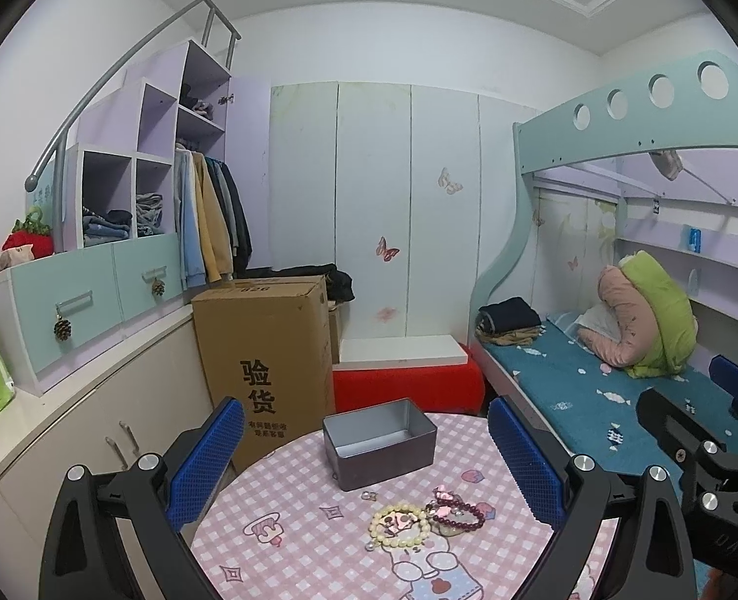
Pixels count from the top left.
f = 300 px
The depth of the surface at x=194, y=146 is 1305mm.
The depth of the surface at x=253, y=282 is 1164mm.
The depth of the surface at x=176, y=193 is 969mm.
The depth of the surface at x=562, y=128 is 1012mm.
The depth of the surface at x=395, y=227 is 1605mm.
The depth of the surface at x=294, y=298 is 913mm.
